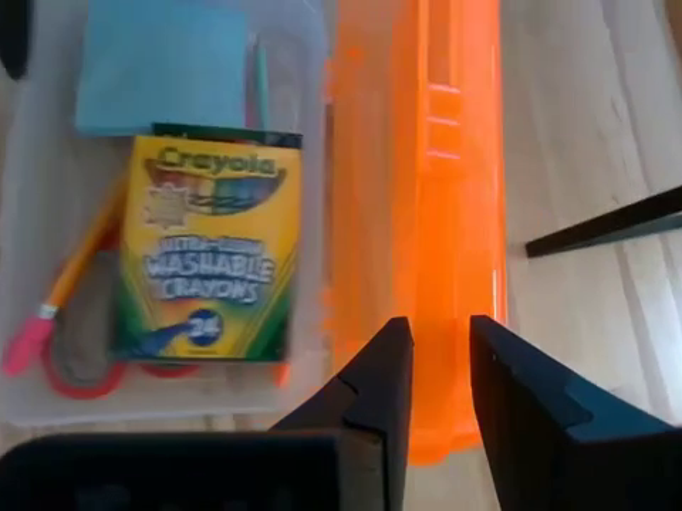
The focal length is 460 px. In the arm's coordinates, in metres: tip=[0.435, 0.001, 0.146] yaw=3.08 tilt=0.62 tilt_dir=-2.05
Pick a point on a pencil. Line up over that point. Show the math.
Pencil: pixel (67, 290)
Going straight down, the gripper lands at: (444, 335)
Error right in the picture ~ -0.133 m
Error up in the picture ~ 0.023 m
Picture right, in the arm's axes = (cos(yaw), sin(yaw)) = (cos(3.08), sin(3.08)) = (-0.998, 0.062)
Picture up, in the arm's axes = (-sin(yaw), cos(yaw)) = (-0.062, -0.998)
Move = error right * picture right + error up * picture up = -0.133 * (-0.998, 0.062) + 0.023 * (-0.062, -0.998) = (0.131, -0.031) m
Target = tip + move = (0.435, 0.001) + (0.131, -0.031) = (0.566, -0.030) m
Length of the move = sqrt(0.131**2 + (-0.031)**2) = 0.135 m
Already lined up (within 0.02 m)? 0.135 >= 0.02, so no
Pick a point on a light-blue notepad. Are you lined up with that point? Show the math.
Light-blue notepad: pixel (166, 64)
Going straight down, the gripper lands at: (444, 335)
Error right in the picture ~ -0.092 m
Error up in the picture ~ 0.122 m
Picture right, in the arm's axes = (cos(yaw), sin(yaw)) = (cos(3.08), sin(3.08)) = (-0.998, 0.062)
Picture up, in the arm's axes = (-sin(yaw), cos(yaw)) = (-0.062, -0.998)
Move = error right * picture right + error up * picture up = -0.092 * (-0.998, 0.062) + 0.122 * (-0.062, -0.998) = (0.084, -0.127) m
Target = tip + move = (0.435, 0.001) + (0.084, -0.127) = (0.519, -0.126) m
Length of the move = sqrt(0.084**2 + (-0.127)**2) = 0.152 m
Lined up (within 0.02 m)? 0.152 >= 0.02, so no
